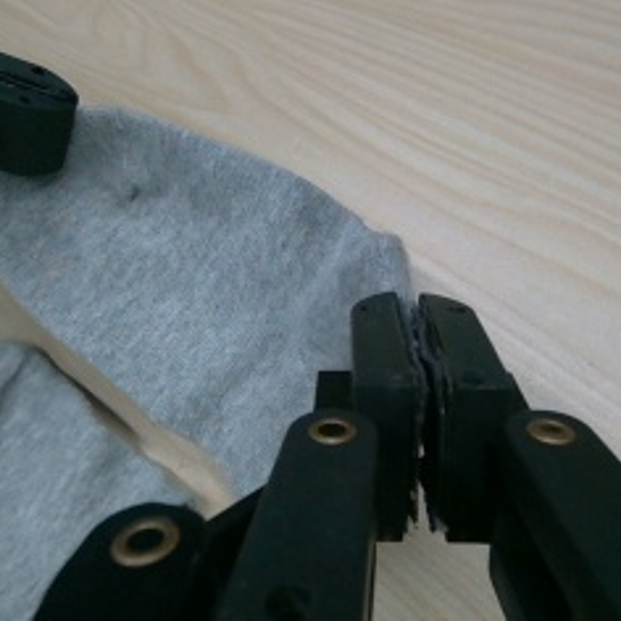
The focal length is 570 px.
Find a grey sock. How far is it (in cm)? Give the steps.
Position in the image: (185, 261)
Endpoints: (95, 366), (256, 158)
Span in the image = √((256 − 95)² + (366 − 158)²) = 263 px
Physical span ≈ 8.0 cm
Distance = focal length × physical span / span in the image = 570 × 8.0 / 263 = 17.3 cm
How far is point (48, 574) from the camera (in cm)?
15.5
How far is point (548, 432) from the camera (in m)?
0.070
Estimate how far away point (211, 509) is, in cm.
15.5
